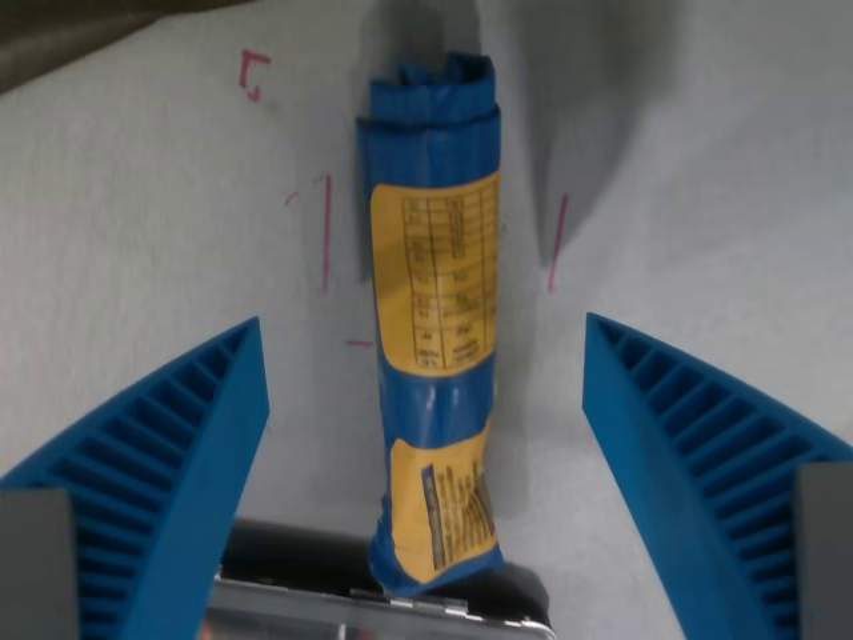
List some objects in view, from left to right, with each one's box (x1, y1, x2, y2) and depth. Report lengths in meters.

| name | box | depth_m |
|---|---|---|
| dark brown object | [0, 0, 251, 93] | 0.194 |
| blue and yellow packet | [359, 53, 502, 596] | 0.176 |

